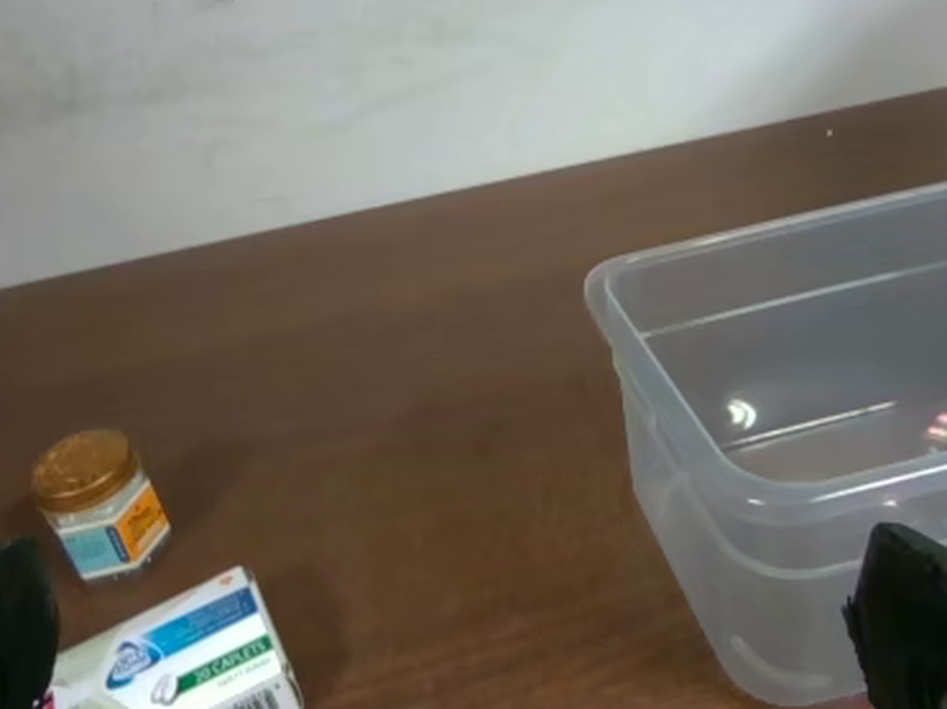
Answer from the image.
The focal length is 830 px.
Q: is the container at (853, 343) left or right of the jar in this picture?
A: Right.
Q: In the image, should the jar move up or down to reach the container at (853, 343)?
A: Up.
